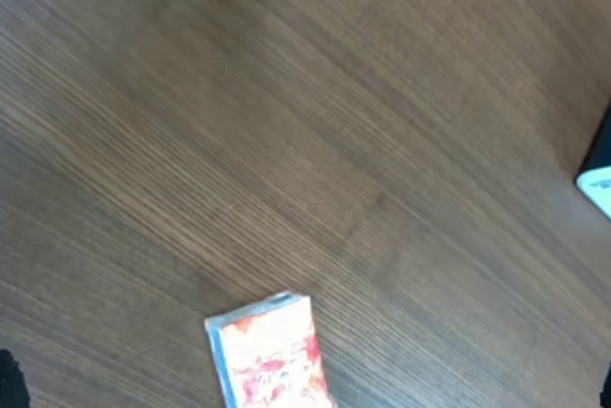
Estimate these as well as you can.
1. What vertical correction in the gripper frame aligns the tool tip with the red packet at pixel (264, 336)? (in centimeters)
12.9 cm down
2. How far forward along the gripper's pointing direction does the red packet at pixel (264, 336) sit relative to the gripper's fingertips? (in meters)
approx. 0.157 m
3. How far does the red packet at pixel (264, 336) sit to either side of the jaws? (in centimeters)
2.7 cm to the left
